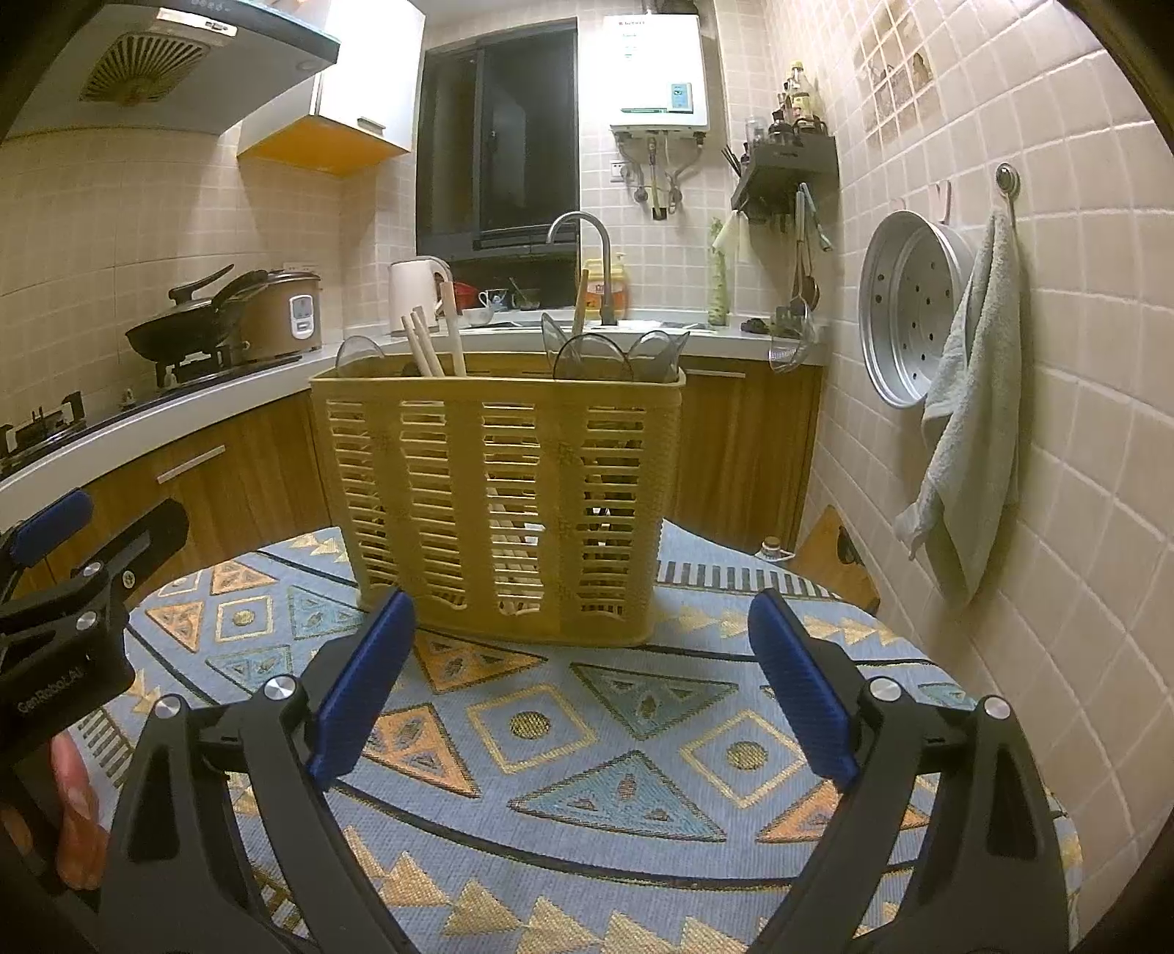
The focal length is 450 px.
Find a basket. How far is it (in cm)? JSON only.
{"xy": [507, 494], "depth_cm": 21.0}
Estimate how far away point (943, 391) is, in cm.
34.3
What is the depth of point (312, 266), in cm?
128.8
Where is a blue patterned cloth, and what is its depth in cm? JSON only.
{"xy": [532, 800], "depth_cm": 15.3}
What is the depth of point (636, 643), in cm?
24.5
